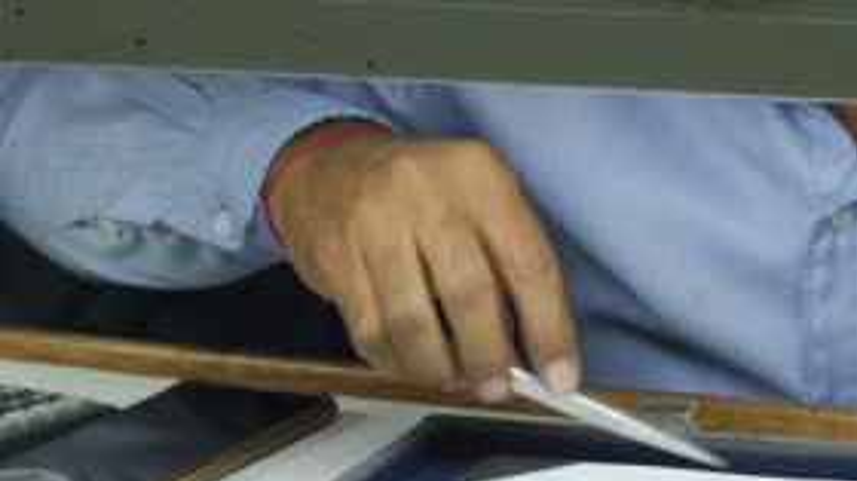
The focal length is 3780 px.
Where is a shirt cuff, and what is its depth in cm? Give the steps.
Position in the image: (246, 163)
Endpoints: (191, 234), (304, 93)
Size in the image = sqrt((304 - 191)^2 + (234 - 93)^2) = 181 px
Actual size: about 8.0 cm
Distance = focal length * actual size / size in the image = 3780 * 8.0 / 181 = 167.1 cm
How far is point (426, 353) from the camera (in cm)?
149.5
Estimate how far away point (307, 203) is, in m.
1.590
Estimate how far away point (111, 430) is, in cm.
148.0
